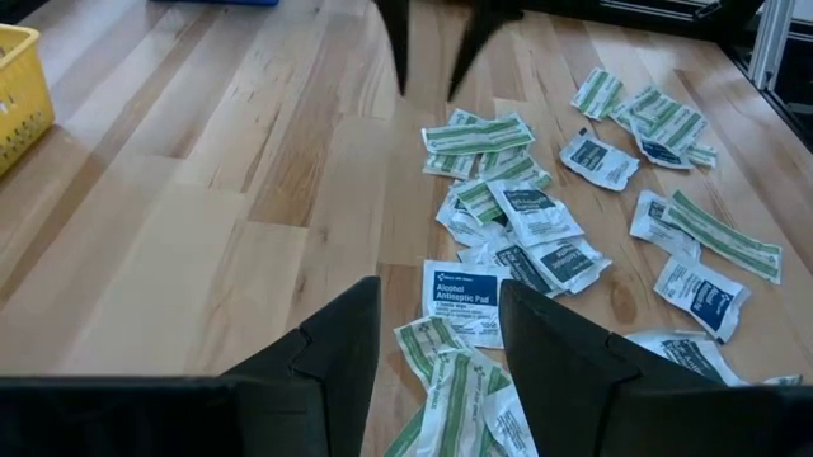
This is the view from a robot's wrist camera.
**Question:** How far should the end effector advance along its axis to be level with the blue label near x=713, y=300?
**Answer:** 13.4 cm.

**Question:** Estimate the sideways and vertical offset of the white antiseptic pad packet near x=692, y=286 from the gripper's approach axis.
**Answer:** Right 17.5 cm, down 6.9 cm.

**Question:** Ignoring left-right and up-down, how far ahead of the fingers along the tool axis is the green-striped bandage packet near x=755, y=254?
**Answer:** 17.5 cm.

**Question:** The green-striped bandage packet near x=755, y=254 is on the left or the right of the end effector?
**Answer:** Right.

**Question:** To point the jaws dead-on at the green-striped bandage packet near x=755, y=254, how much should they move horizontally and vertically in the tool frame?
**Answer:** Right 24.0 cm, down 6.1 cm.

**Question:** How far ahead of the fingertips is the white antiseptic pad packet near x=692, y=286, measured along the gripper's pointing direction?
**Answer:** 14.2 cm.

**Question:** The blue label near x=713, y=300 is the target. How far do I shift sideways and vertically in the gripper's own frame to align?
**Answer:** Right 18.4 cm, down 7.5 cm.

